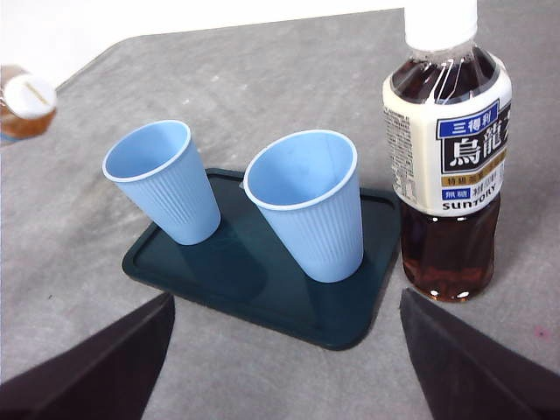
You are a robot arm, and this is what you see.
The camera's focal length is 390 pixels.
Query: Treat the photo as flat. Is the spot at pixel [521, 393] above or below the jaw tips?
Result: below
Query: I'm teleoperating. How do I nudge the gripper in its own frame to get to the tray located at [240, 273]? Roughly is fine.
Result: 43 mm to the left / 114 mm down / 211 mm forward
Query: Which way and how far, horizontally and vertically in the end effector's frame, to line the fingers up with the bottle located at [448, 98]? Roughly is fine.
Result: 73 mm to the right / 54 mm up
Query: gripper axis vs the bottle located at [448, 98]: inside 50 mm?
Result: no
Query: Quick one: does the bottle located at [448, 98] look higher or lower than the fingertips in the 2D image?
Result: higher
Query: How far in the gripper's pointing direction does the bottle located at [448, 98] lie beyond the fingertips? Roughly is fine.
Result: 82 mm
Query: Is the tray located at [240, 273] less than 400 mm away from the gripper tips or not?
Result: yes
